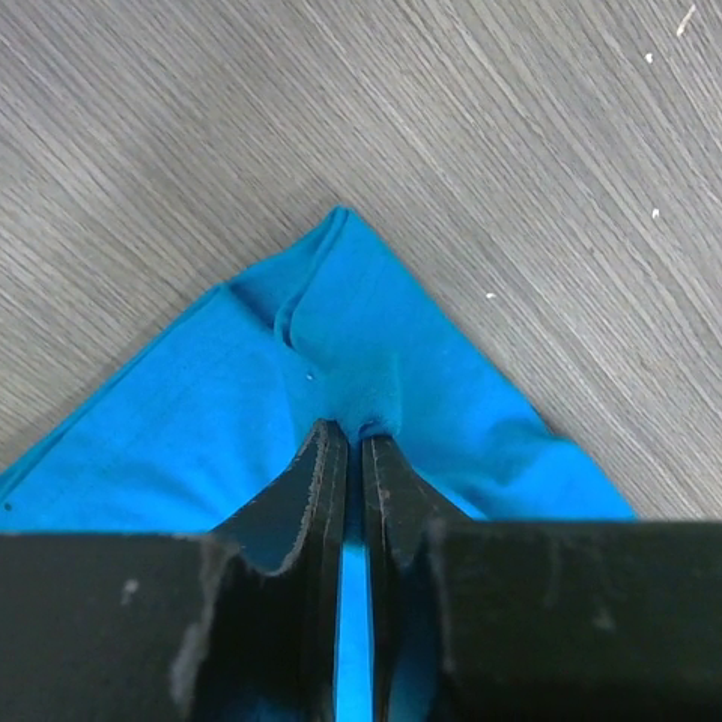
How big is the sideways gap from the hand to the blue cloth at [325, 331], and which way? Answer in a sentence.
Answer: To line the gripper up with the blue cloth at [325, 331], it needs to move 1.0 centimetres left.
How far forward, along the gripper's axis, is the blue cloth at [325, 331] from the tips of the jaws? Answer in a sentence.
Answer: Measured along the approach axis, the fingertips are short of the blue cloth at [325, 331] by 6.4 centimetres.
